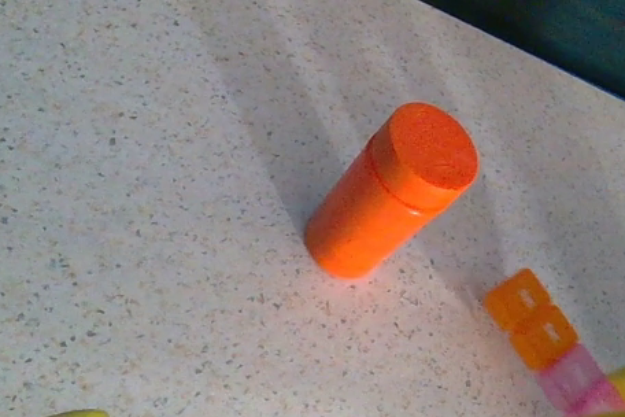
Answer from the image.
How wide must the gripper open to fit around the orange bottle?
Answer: 0.048 m
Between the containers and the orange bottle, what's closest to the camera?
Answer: the orange bottle
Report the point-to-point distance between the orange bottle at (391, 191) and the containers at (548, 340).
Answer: 0.153 m
